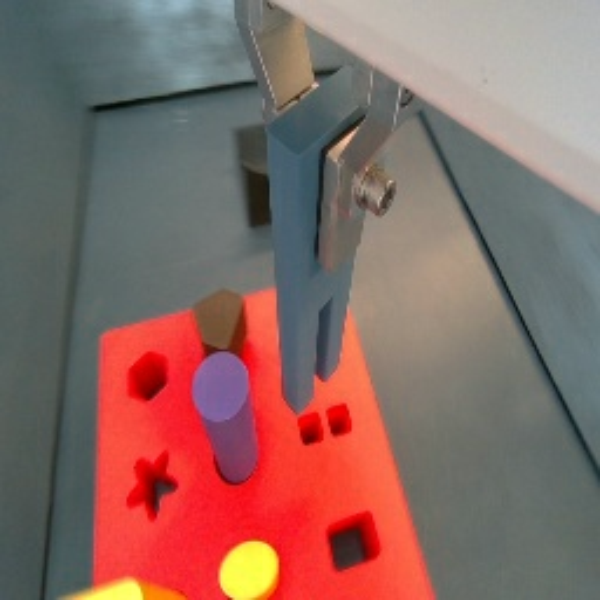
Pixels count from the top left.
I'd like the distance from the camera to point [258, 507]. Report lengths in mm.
277 mm
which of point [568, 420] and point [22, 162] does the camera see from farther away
point [22, 162]
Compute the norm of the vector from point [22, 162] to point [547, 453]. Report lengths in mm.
607 mm
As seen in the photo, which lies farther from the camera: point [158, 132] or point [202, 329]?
point [158, 132]
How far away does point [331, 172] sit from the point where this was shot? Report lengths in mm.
115 mm
